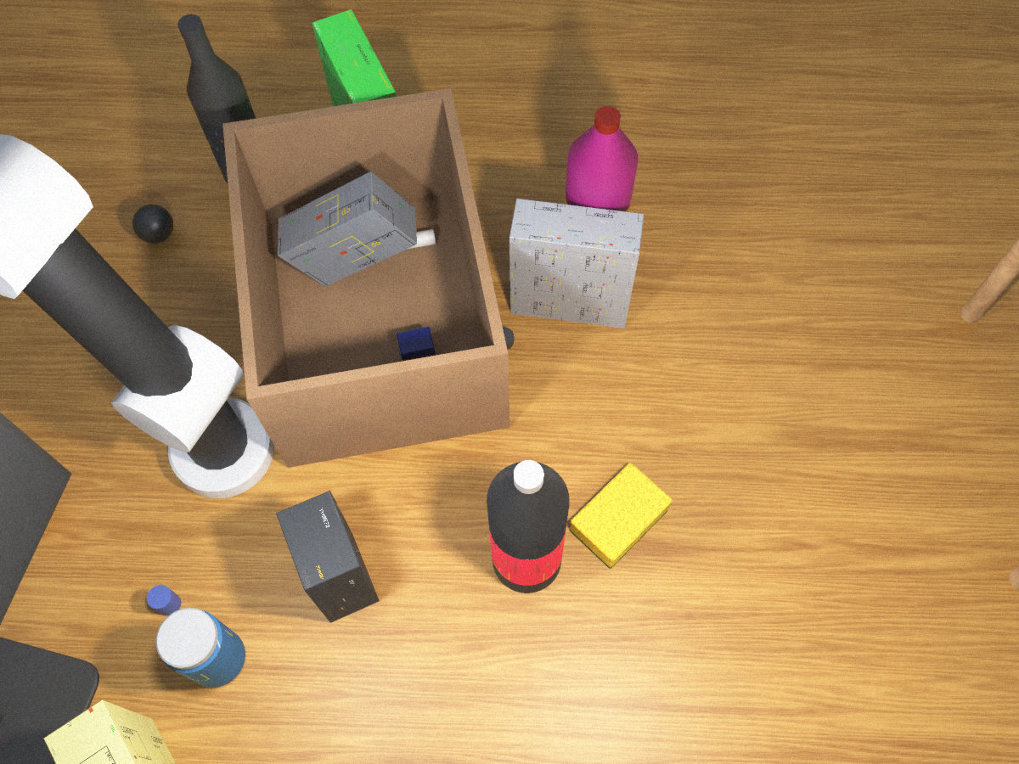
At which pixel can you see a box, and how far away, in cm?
(347,230), 133.0 cm

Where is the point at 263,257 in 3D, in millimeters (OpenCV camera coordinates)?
(-332, -168, 1355)

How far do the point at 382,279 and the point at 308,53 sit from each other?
45.6cm

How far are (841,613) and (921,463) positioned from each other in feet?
0.78

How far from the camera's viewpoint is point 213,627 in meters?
1.11

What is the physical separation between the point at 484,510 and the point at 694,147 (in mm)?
666

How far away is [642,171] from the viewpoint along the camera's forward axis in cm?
153.0

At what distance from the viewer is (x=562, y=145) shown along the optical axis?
155.3 centimetres

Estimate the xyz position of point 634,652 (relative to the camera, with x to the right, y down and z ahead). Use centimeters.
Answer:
(15.3, 33.0, 122.2)

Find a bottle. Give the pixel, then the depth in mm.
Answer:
(527, 525), 1031 mm

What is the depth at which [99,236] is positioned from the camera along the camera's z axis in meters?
1.49

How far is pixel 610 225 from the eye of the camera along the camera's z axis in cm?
125.6

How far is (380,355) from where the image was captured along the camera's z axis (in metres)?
1.40

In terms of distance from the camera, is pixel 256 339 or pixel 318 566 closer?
pixel 318 566

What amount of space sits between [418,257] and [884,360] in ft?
2.21

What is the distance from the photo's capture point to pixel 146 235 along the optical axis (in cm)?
144.3

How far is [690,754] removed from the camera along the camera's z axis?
3.841 feet

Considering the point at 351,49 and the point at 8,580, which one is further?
the point at 351,49

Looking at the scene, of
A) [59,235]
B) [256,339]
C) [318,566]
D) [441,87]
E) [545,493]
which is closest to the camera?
[59,235]
